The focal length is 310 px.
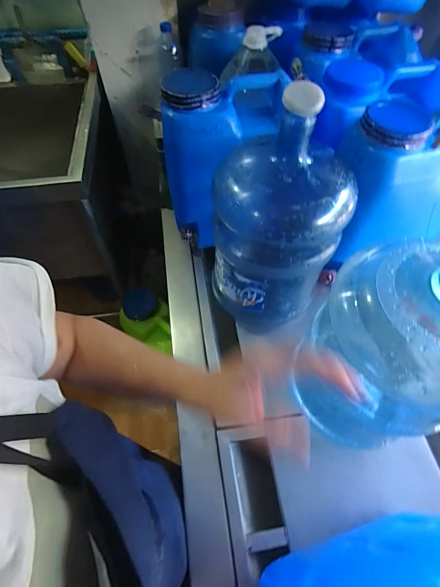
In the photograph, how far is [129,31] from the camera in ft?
2.770

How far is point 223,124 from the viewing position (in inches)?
24.78

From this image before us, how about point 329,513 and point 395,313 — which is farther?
point 329,513

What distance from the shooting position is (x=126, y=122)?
104.8 centimetres

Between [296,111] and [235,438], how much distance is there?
1.966 feet

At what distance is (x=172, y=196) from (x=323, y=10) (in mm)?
568

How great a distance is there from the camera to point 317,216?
1.657 ft

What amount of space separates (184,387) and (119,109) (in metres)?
1.038

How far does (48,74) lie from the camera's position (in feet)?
3.307

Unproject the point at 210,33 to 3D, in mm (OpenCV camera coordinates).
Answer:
(-25, -675, 814)

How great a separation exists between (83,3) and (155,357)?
106.2 cm

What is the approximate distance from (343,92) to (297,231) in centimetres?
35.1

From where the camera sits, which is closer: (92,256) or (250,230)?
(250,230)

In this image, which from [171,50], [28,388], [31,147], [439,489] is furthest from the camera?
[31,147]

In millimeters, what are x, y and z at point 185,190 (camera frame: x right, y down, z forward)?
(-81, -244, 742)

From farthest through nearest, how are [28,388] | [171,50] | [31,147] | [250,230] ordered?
1. [31,147]
2. [171,50]
3. [250,230]
4. [28,388]

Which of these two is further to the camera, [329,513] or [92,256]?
[92,256]

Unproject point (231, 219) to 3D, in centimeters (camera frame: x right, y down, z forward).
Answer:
(2.0, -13.1, 55.5)

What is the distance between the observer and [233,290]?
70.9 cm

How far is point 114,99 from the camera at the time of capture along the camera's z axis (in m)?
1.005

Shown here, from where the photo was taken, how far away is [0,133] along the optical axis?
3.468ft

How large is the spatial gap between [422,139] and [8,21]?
1.190 metres

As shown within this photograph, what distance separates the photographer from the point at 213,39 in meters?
0.821
